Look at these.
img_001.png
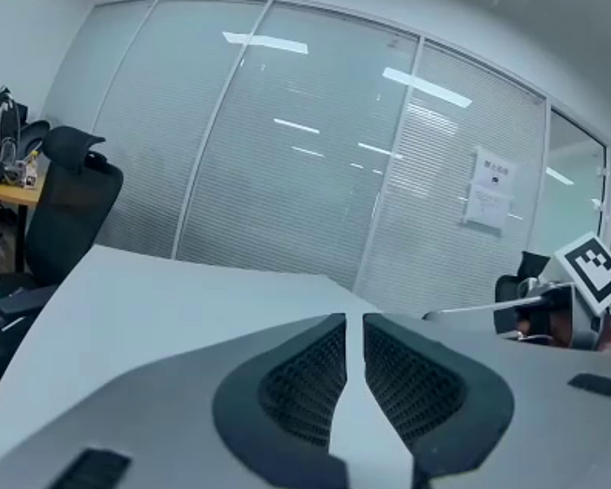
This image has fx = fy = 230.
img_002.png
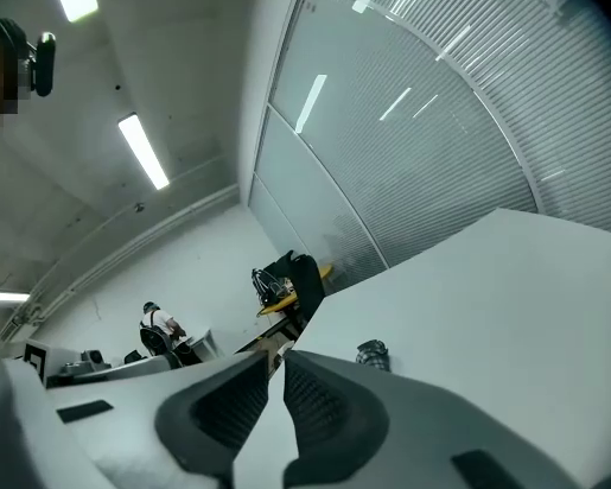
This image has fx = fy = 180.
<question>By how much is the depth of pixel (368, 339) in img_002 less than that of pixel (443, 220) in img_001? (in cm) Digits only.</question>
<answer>70.9</answer>
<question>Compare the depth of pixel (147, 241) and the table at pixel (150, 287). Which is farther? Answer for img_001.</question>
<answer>pixel (147, 241)</answer>
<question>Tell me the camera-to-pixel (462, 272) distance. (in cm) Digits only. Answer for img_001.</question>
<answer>119.7</answer>
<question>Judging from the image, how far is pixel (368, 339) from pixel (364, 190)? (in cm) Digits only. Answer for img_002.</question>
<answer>103.0</answer>
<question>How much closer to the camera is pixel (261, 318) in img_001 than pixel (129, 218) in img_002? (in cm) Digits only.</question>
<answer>171.4</answer>
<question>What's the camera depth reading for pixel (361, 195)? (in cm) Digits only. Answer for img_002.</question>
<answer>127.8</answer>
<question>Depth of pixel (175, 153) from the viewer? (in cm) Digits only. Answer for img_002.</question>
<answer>236.1</answer>
